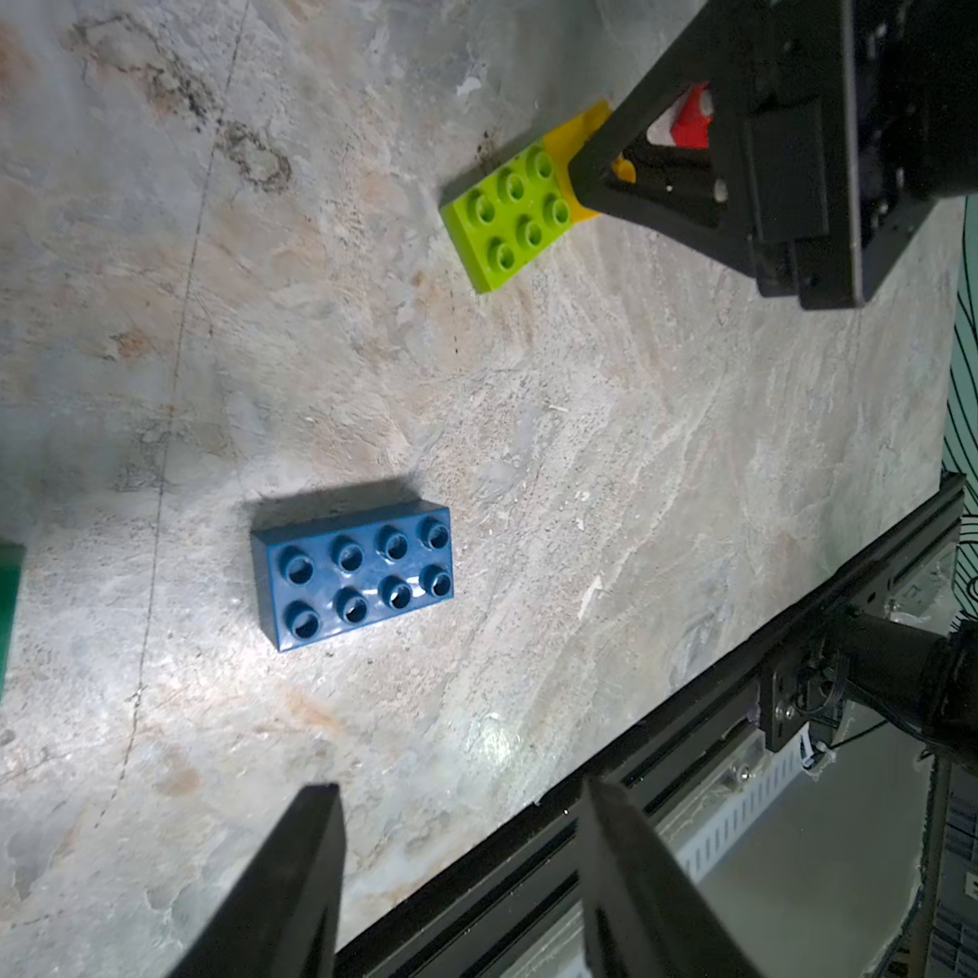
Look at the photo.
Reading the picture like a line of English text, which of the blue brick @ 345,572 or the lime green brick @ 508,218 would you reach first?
The blue brick
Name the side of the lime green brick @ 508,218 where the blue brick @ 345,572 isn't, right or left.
Right
